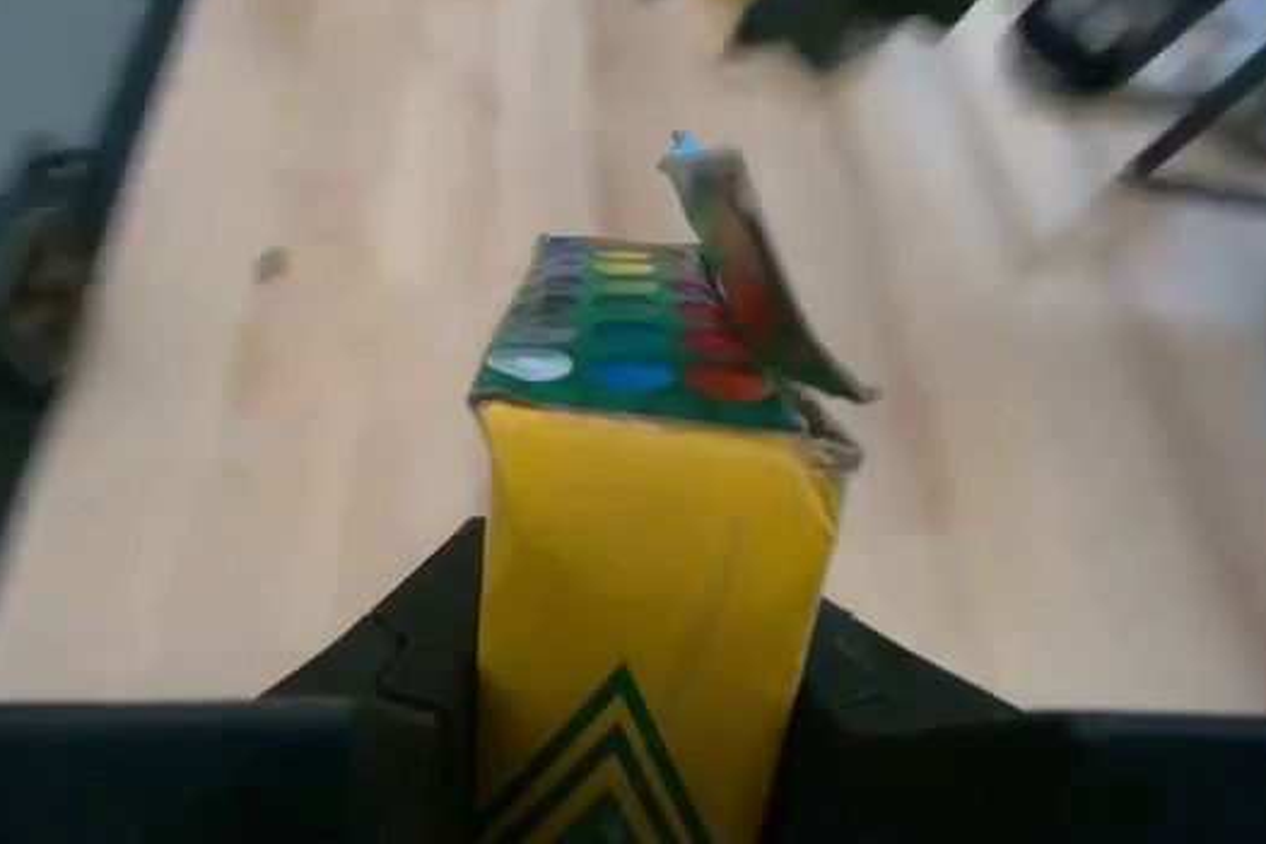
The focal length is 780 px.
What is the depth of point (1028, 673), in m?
0.282
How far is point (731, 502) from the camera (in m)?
0.060
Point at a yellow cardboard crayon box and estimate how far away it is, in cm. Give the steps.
Location: (671, 454)
Edges: (493, 496), (840, 496)
Apparent size = 840 - 493 = 347 px
Physical size ≈ 2.7 cm
Distance = focal length · physical size / apparent size = 780 · 2.7 / 347 = 6.1 cm
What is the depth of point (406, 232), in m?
0.333
